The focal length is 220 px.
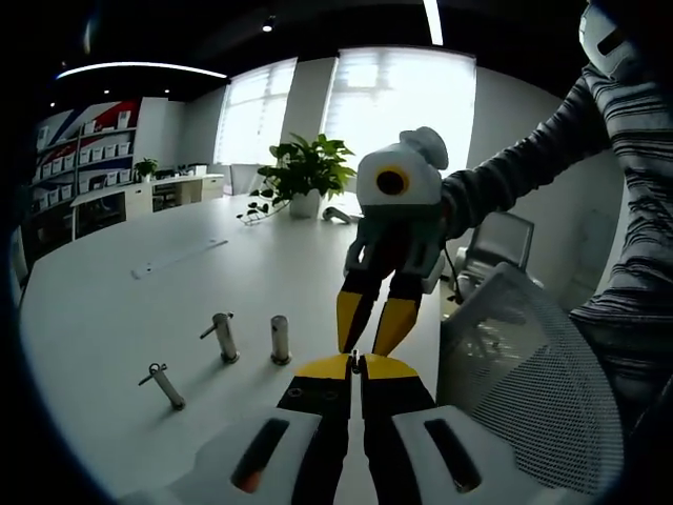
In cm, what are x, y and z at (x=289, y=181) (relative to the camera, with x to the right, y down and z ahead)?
(-23.9, -29.6, 81.2)

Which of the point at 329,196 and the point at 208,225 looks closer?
the point at 208,225

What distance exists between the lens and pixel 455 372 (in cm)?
27.6

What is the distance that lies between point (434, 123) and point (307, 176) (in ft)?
6.776

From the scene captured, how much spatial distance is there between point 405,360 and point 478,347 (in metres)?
0.118

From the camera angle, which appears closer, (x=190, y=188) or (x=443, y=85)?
(x=443, y=85)

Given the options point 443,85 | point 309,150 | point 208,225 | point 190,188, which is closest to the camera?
point 208,225

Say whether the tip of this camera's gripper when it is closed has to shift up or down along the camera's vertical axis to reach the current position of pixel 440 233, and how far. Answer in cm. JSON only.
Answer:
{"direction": "up", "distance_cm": 8.0}

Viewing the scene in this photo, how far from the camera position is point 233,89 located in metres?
2.903

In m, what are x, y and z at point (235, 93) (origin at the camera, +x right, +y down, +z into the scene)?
(-2.187, -3.094, 2.917)

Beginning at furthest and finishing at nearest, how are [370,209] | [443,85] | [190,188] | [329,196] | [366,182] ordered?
1. [190,188]
2. [443,85]
3. [329,196]
4. [370,209]
5. [366,182]

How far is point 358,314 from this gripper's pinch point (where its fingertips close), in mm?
50

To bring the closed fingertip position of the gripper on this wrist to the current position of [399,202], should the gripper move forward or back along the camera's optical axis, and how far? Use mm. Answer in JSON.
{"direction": "forward", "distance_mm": 64}

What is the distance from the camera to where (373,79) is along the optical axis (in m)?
2.123

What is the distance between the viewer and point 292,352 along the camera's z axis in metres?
0.269

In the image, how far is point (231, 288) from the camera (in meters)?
0.371

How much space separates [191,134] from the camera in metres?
3.474

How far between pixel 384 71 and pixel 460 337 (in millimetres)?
3008

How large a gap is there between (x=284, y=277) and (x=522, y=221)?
5.502ft

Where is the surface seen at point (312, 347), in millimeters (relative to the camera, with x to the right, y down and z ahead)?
(-53, 124, 286)

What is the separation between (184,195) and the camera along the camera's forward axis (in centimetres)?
264.3

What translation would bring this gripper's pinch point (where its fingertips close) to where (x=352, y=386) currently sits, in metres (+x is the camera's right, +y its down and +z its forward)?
(-0.001, 0.096, 0.119)

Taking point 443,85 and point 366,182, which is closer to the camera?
point 366,182

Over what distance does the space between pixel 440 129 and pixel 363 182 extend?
254.4 centimetres

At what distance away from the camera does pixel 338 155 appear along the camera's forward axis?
878 mm

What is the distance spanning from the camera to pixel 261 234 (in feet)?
2.192

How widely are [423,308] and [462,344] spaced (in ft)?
0.397
